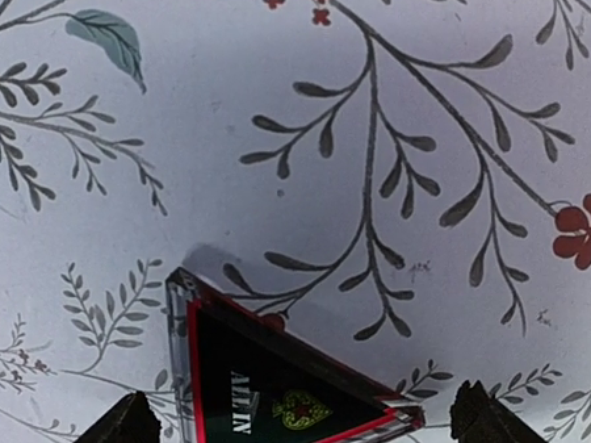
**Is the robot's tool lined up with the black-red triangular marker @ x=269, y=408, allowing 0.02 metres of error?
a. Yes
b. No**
a.

